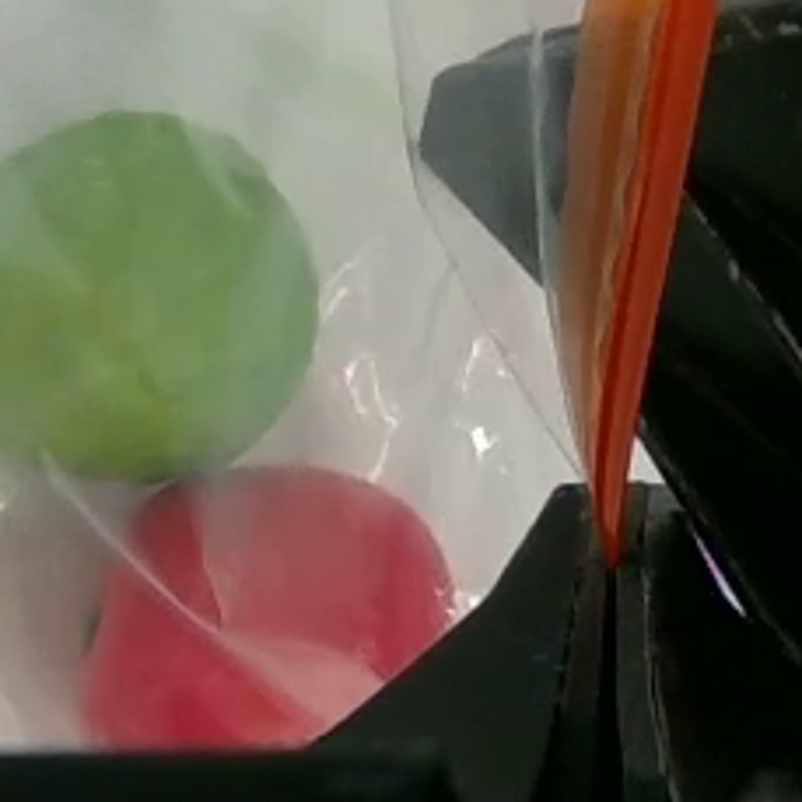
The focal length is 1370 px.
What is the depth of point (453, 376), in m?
0.390
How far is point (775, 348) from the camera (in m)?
0.123
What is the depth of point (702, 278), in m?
0.127
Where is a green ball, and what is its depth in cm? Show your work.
Position in the image: (120, 274)
Opposite edges: (122, 113), (122, 478)
Size in the image = 478 − 113 = 365 px
Actual size ≈ 8.5 cm
Depth = focal length × actual size / size in the image = 1370 × 8.5 / 365 = 31.9 cm
